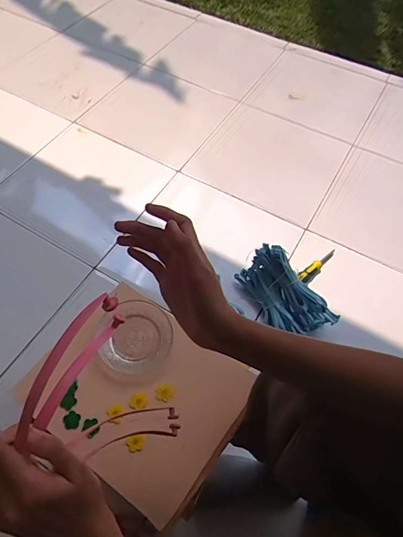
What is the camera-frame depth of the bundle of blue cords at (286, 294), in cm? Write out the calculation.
Edge pixels: (234, 275), (339, 317)
Real size across the view ≈ 24.9 cm
Size in pixels = √((339 - 234)² + (317 - 275)²) = 113 px
Focal length ≈ 380 px
Distance = focal length · real size / size in pixels = 380 · 24.9 / 113 = 83.7 cm
